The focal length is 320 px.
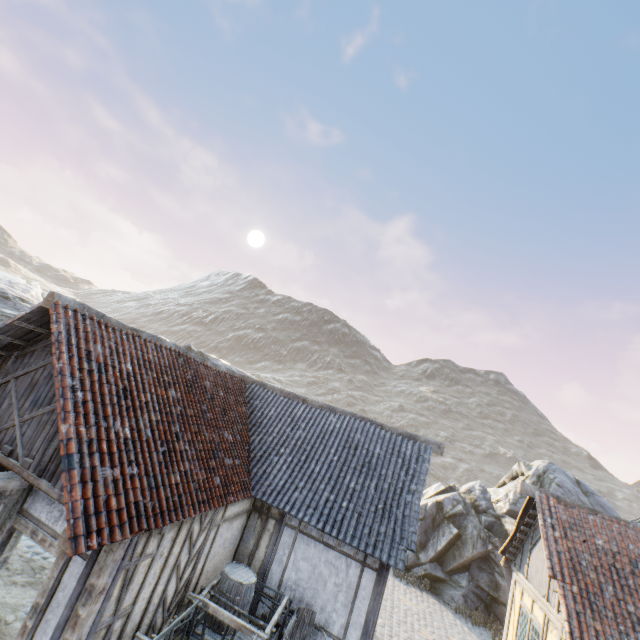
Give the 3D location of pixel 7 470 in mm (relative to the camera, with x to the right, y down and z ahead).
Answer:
(-5733, 2761, 5871)

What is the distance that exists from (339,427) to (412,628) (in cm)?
750

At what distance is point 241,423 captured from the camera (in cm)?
1065

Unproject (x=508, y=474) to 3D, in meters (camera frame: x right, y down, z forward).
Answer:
(10.80, 8.85, 18.33)

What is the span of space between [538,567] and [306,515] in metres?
7.30

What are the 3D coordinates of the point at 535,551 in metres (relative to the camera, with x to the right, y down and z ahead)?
(6.74, 7.24, 10.01)

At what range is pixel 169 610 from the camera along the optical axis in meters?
6.72

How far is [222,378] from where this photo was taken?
11.0 metres

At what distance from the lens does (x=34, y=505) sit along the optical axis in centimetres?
553

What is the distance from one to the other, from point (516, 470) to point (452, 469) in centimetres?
4071

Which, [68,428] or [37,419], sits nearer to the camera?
[68,428]

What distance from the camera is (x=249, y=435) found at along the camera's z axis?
1068 centimetres

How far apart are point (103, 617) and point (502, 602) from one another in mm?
16030

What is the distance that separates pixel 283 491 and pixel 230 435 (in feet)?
7.22

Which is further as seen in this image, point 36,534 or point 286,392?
point 286,392

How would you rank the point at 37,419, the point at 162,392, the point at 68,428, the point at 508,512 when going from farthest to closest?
the point at 508,512, the point at 162,392, the point at 37,419, the point at 68,428

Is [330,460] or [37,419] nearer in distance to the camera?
[37,419]

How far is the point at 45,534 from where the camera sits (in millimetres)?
5273

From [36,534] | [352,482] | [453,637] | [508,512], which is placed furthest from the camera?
[508,512]

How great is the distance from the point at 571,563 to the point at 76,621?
11.0 m

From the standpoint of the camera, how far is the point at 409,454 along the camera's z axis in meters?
10.2

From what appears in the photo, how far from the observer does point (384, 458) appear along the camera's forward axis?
33.1ft

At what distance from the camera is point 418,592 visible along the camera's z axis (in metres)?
14.2
